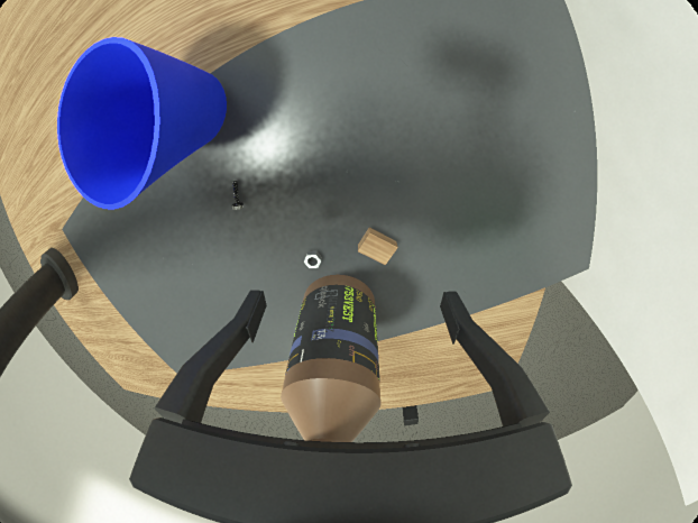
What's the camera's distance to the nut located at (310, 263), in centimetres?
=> 23 centimetres
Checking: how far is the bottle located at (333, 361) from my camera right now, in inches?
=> 6 inches
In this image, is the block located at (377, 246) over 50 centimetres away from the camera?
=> no
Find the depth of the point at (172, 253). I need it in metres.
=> 0.23 metres
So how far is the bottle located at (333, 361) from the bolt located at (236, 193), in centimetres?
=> 14 centimetres
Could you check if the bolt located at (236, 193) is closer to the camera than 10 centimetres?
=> no
